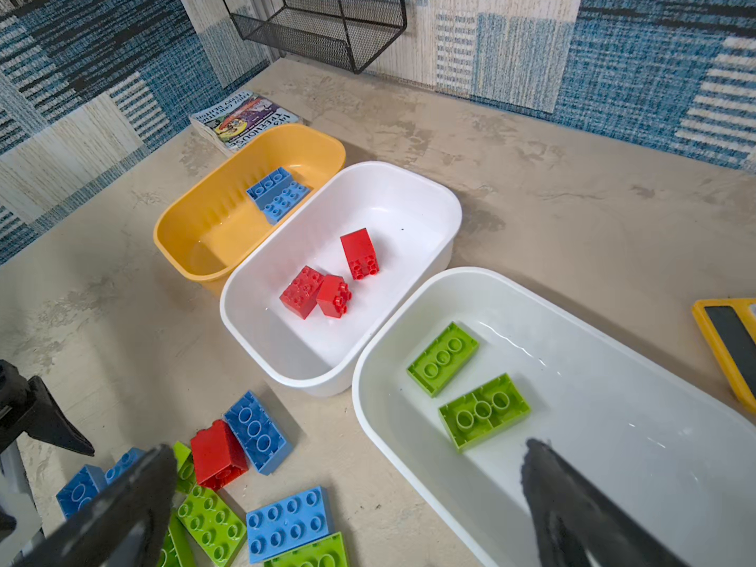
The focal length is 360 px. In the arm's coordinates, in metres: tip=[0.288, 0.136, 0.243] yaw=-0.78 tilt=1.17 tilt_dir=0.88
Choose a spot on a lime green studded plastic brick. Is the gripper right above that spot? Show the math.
Lime green studded plastic brick: pixel (483, 412)
Going straight down, the gripper lands at: (409, 540)
Error right in the image ≈ 0.071 m
Error up in the image ≈ 0.077 m
Image right, in the arm's axes = (cos(yaw), sin(yaw)) = (cos(-0.78), sin(-0.78)) = (0.711, -0.703)
Image up, in the arm's axes = (-sin(yaw), cos(yaw)) = (0.703, 0.711)
Move = error right × image right + error up × image up = 0.071 × (0.711, -0.703) + 0.077 × (0.703, 0.711) = (0.105, 0.005) m
New position = tip + move = (0.288, 0.136) + (0.105, 0.005) = (0.393, 0.141) m
Length of the move = √(0.105² + 0.005²) = 0.105 m
Lined up (within 0.02 m)? 0.105 ≥ 0.02, so no
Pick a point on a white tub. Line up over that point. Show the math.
White tub: pixel (380, 198)
Going straight down, the gripper lands at: (409, 540)
Error right in the image ≈ 0.005 m, after correcting for the viewing angle (in raw pixels, the point is left of the landing spot)
Error up in the image ≈ 0.324 m
Image right, in the arm's axes = (cos(yaw), sin(yaw)) = (cos(-0.78), sin(-0.78)) = (0.711, -0.703)
Image up, in the arm's axes = (-sin(yaw), cos(yaw)) = (0.703, 0.711)
Move = error right × image right + error up × image up = 0.005 × (0.711, -0.703) + 0.324 × (0.703, 0.711) = (0.231, 0.227) m
New position = tip + move = (0.288, 0.136) + (0.231, 0.227) = (0.519, 0.363) m
Length of the move = √(0.231² + 0.227²) = 0.324 m
Lined up already (within 0.02 m)? 0.324 ≥ 0.02, so no
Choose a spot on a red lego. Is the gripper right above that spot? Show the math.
Red lego: pixel (219, 456)
Going straight down, the gripper lands at: (409, 540)
Error right in the image ≈ -0.152 m
Error up in the image ≈ 0.055 m
Image right, in the arm's axes = (cos(yaw), sin(yaw)) = (cos(-0.78), sin(-0.78)) = (0.711, -0.703)
Image up, in the arm's axes = (-sin(yaw), cos(yaw)) = (0.703, 0.711)
Move = error right × image right + error up × image up = -0.152 × (0.711, -0.703) + 0.055 × (0.703, 0.711) = (-0.069, 0.146) m
New position = tip + move = (0.288, 0.136) + (-0.069, 0.146) = (0.219, 0.282) m
Length of the move = √((-0.069)² + 0.146²) = 0.161 m
Lined up (within 0.02 m)? 0.161 ≥ 0.02, so no
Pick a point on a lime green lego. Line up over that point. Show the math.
Lime green lego: pixel (314, 564)
Going straight down, the gripper lands at: (409, 540)
Error right in the image ≈ -0.071 m
Error up in the image ≈ -0.012 m
Image right, in the arm's axes = (cos(yaw), sin(yaw)) = (cos(-0.78), sin(-0.78)) = (0.711, -0.703)
Image up, in the arm's axes = (-sin(yaw), cos(yaw)) = (0.703, 0.711)
Move = error right × image right + error up × image up = -0.071 × (0.711, -0.703) + (-0.012) × (0.703, 0.711) = (-0.059, 0.041) m
New position = tip + move = (0.288, 0.136) + (-0.059, 0.041) = (0.229, 0.177) m
Length of the move = √((-0.059)² + 0.041²) = 0.072 m
Lined up already (within 0.02 m)? 0.072 ≥ 0.02, so no
